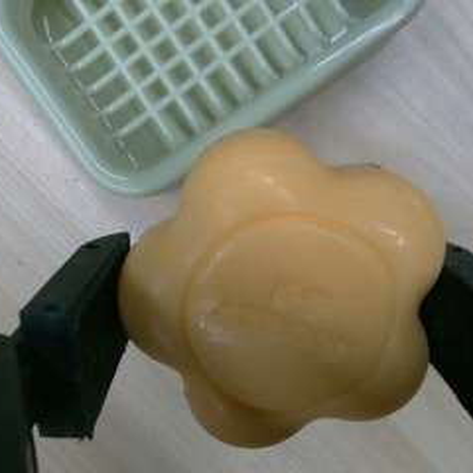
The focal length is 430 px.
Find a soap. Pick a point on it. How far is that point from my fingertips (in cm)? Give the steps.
Where the fingertips would meet: at (263, 261), depth: about 11.2 cm
Soap: at (286, 286), depth: about 7.1 cm
Forward = object depth - fingertip depth = 7.1 - 11.2 = -4.1 cm
Right of the fingertips: about 0.1 cm
Down from the fingertips: about 0.2 cm
Total distance = sqrt(forward^2 + right^2 + down^2) = sqrt((-4.1)^2 + 0.1^2 + 0.2^2) = 4.1 cm
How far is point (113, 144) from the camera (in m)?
0.142
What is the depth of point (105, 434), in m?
0.186
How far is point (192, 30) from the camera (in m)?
0.150
